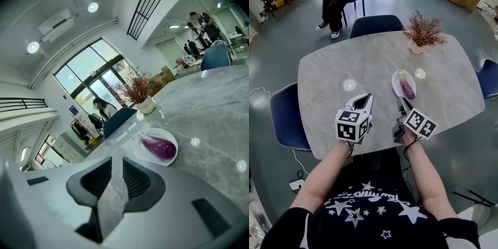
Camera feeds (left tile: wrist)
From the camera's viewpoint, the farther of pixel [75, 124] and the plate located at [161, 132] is pixel [75, 124].
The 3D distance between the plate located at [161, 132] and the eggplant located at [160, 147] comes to 3.9 inches.
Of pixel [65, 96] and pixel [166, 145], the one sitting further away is pixel [65, 96].
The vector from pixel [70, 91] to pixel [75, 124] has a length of 73.2 inches.
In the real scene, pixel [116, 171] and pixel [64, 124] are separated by 163.4 inches, point to point.
